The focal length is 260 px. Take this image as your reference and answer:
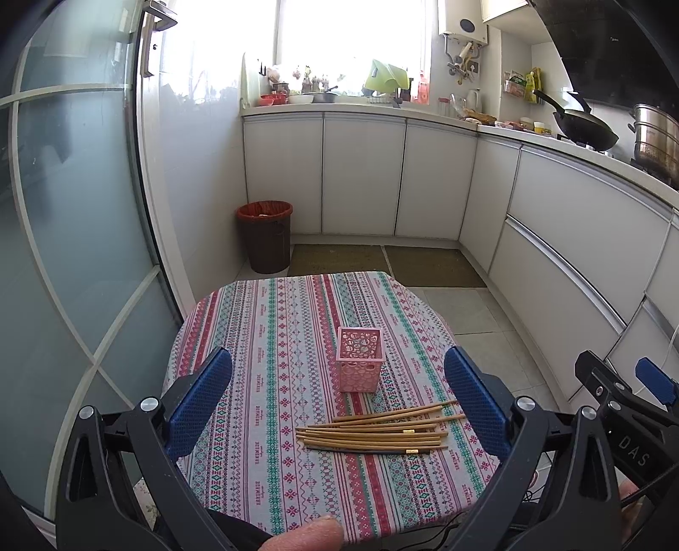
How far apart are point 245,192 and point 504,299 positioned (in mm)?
1367

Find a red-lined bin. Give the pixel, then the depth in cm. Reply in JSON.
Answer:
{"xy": [265, 235], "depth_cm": 111.1}

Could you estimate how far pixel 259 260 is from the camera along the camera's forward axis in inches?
47.18

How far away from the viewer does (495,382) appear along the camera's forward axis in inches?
3.04

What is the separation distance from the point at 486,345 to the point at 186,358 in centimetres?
98.1

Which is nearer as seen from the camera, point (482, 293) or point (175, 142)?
point (175, 142)

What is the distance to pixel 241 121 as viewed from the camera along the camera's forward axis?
105.0 cm

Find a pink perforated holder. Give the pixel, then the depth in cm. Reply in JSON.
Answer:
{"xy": [358, 365], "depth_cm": 39.6}

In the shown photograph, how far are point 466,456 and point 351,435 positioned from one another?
0.203 m

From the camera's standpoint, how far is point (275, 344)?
1.756ft

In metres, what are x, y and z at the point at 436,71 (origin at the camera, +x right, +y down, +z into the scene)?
(0.675, -1.423, 1.300)

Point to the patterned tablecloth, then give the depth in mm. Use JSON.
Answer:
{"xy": [264, 365], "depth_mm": 486}

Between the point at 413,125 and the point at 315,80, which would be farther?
the point at 315,80

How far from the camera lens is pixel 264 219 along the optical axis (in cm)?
105.4

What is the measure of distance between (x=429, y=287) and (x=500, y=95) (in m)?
1.331

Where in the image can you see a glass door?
(64, 255)

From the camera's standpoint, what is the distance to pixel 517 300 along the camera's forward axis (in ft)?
2.915

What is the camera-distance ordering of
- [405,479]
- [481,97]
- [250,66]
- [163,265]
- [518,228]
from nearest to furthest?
[405,479] < [163,265] < [518,228] < [250,66] < [481,97]

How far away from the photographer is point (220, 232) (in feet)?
3.208

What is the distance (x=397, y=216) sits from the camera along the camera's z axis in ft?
4.493

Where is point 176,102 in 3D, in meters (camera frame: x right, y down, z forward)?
(-0.445, -0.477, 0.491)
